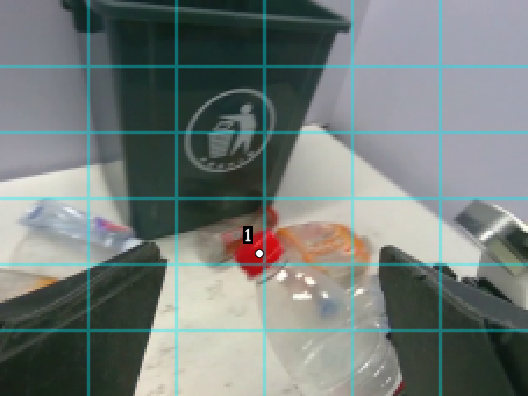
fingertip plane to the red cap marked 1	4.4 cm
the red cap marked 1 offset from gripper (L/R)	Left by 0.9 cm
